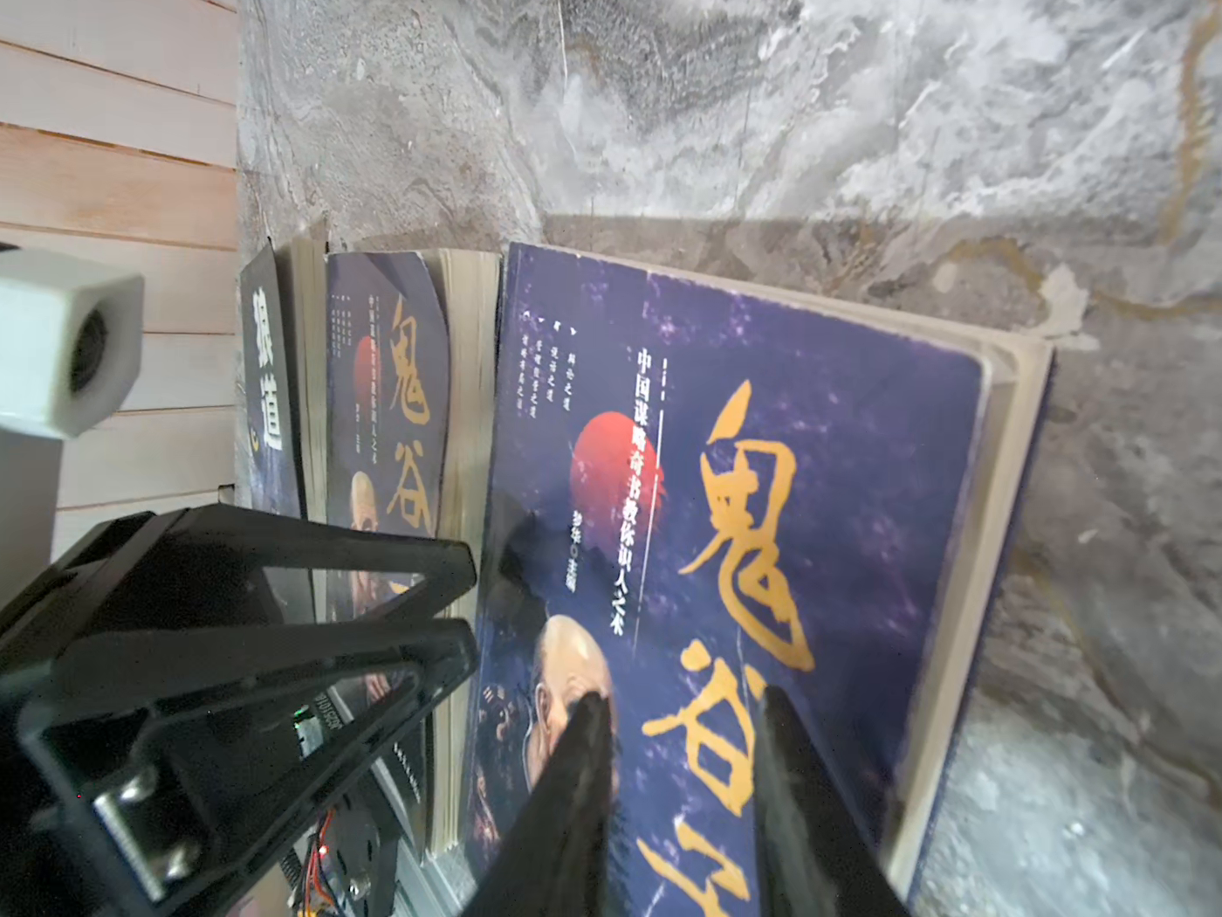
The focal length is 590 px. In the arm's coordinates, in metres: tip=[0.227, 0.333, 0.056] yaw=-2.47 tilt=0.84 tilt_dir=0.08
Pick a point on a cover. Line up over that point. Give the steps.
Cover: at (734, 443)
Spot straight below the gripper: (785, 665)
Gap right in the picture ≈ -0.013 m
Gap up in the picture ≈ 0.040 m
Picture right, in the arm's axes = (cos(yaw), sin(yaw)) = (cos(-2.47), sin(-2.47)) = (-0.783, -0.622)
Picture up, in the arm's axes = (-sin(yaw), cos(yaw)) = (0.622, -0.783)
Move = gap right × picture right + gap up × picture up = -0.013 × (-0.783, -0.622) + 0.040 × (0.622, -0.783) = (0.035, -0.023) m
Target = tip + move = (0.227, 0.333) + (0.035, -0.023) = (0.262, 0.310) m
Length of the move = √(0.035² + (-0.023)²) = 0.042 m
Lined up to begin with (within 0.02 m)? 0.042 ≥ 0.02, so no
